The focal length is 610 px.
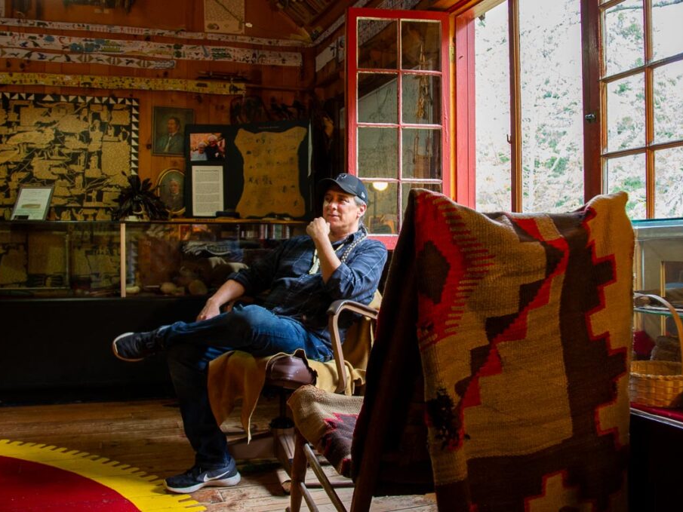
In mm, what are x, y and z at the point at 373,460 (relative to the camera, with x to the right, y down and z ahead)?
(59, 382, 1135)

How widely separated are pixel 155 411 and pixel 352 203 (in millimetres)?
1747

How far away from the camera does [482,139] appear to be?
17.3ft

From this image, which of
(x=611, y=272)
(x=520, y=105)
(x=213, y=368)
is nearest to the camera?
(x=611, y=272)

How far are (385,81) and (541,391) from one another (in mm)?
2585

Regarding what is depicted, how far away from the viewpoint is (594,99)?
246cm

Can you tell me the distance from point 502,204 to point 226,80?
8.51 feet

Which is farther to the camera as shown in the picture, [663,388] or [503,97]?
[503,97]

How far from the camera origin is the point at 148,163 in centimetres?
500

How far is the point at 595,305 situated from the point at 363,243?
1.57 m

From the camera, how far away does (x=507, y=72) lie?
5157 millimetres

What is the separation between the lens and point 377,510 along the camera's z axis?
7.13 feet

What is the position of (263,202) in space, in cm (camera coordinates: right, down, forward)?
(-61, -42, 478)

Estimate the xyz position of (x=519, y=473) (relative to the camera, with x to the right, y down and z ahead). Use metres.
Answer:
(0.32, 0.39, 1.10)

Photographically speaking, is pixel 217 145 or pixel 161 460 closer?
pixel 161 460

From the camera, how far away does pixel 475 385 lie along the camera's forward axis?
1.06 meters

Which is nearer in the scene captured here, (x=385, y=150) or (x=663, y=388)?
(x=663, y=388)

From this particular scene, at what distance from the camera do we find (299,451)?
170cm

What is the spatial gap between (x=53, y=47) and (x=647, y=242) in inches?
188

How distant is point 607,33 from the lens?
8.16 feet

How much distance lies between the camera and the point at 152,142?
5005 millimetres

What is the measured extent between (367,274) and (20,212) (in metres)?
2.90

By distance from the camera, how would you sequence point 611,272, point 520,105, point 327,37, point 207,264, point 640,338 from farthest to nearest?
point 327,37, point 207,264, point 520,105, point 640,338, point 611,272
